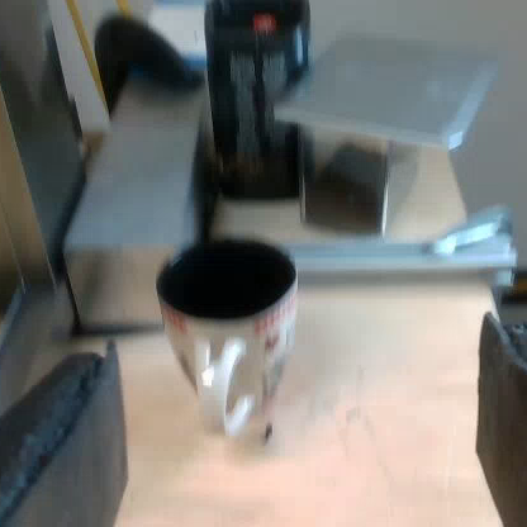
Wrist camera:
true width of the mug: 7.2 centimetres
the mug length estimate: 11.7 centimetres
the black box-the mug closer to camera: the mug
